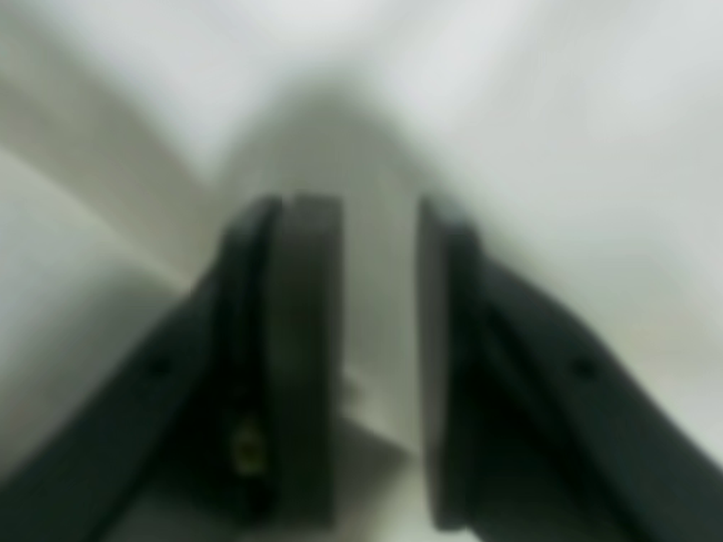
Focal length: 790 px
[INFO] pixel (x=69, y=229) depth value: 126 mm
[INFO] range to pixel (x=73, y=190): 126 mm
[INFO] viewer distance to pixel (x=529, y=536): 84 mm
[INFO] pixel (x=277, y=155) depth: 127 mm
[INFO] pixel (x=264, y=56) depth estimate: 127 mm
